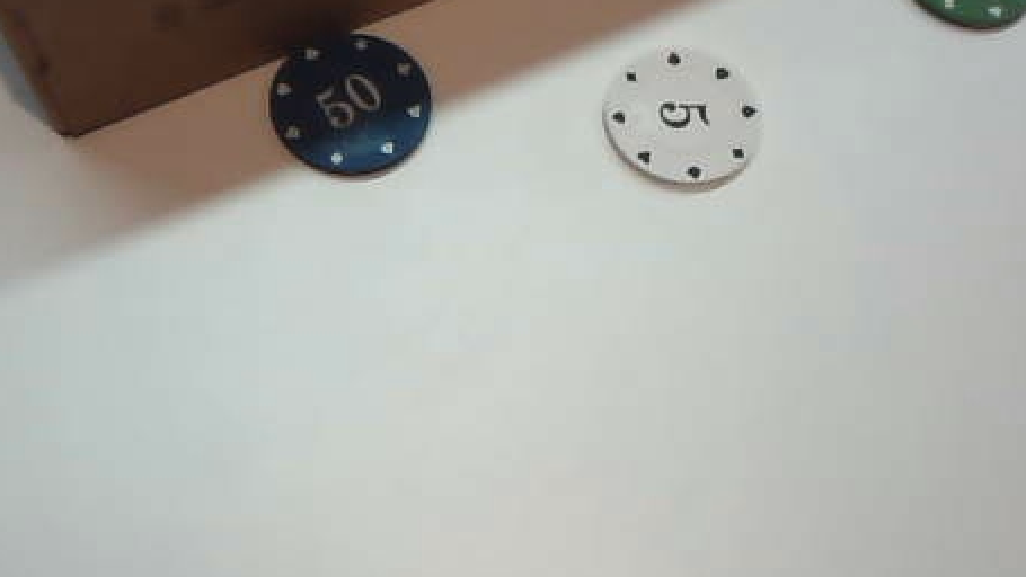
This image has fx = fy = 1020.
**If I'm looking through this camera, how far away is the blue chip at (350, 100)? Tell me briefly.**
The blue chip at (350, 100) is at a depth of 24.3 cm.

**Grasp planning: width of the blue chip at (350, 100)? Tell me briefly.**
To fit around the blue chip at (350, 100), the fingers should spread 3.7 cm.

